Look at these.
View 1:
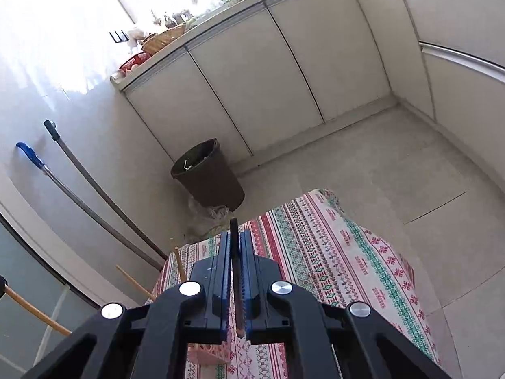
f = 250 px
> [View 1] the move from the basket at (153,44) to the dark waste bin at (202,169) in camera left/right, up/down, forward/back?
right by 28.2cm, then down by 64.1cm, then back by 5.8cm
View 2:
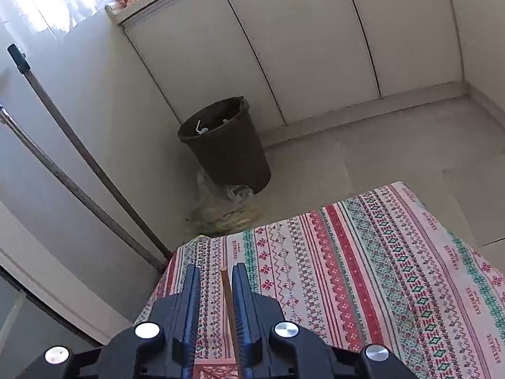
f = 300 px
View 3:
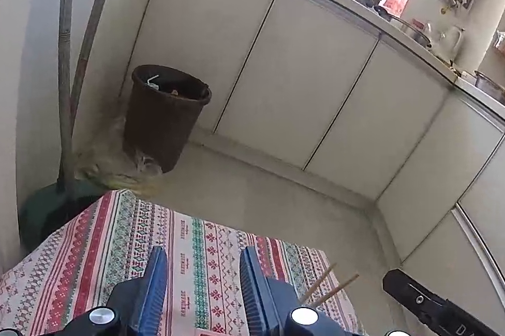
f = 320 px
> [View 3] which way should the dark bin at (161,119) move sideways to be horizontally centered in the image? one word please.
right
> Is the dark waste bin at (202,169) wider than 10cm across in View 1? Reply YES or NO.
YES
